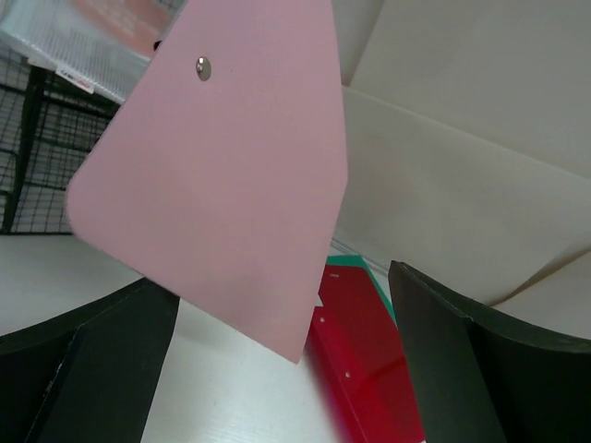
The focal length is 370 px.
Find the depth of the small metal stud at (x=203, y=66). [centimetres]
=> Roughly 13.0 cm
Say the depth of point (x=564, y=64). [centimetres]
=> Roughly 54.5 cm
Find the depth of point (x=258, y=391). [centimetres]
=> Roughly 45.7 cm
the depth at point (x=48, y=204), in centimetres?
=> Roughly 47.2 cm
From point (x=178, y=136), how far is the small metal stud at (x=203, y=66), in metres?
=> Roughly 0.028 m
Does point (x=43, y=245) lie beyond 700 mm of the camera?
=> No
